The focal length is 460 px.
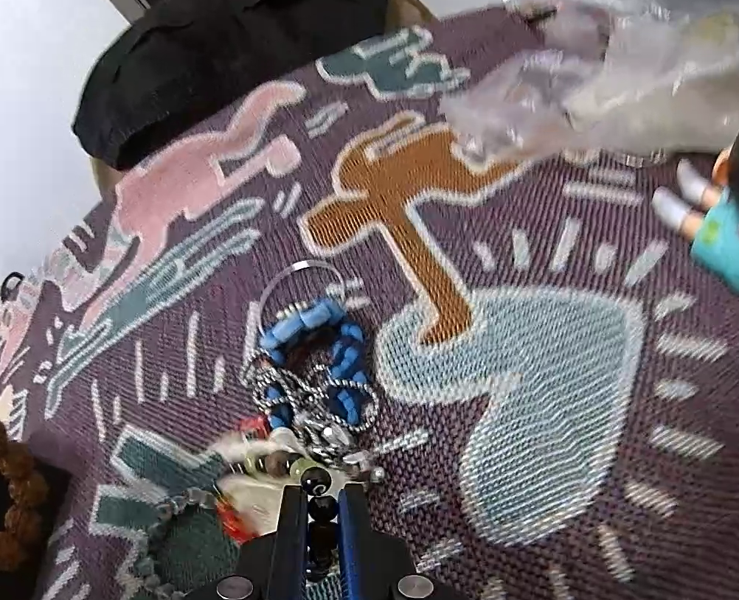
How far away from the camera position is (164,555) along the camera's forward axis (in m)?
0.170

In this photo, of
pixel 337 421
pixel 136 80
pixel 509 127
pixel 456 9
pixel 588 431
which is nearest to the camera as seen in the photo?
pixel 588 431

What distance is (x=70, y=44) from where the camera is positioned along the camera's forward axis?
3.632ft

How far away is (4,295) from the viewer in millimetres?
1354

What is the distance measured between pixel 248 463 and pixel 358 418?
0.048 m

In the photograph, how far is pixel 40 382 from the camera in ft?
1.035

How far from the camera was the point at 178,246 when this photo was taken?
32.9 centimetres

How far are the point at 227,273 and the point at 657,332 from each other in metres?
0.238

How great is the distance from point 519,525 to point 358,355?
0.094 m

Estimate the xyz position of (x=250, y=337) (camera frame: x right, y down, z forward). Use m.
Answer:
(-0.063, 0.019, 0.233)

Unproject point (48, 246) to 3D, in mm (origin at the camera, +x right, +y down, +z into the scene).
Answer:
(-1282, -280, 1512)

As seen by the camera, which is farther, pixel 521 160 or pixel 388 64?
pixel 388 64

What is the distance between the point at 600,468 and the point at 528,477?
0.085ft

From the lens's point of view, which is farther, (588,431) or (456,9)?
(456,9)

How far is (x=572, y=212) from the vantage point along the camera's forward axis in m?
0.203

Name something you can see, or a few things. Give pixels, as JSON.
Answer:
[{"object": "dark bead strand", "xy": [320, 518]}]

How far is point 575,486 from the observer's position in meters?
0.131

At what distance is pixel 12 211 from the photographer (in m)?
1.350
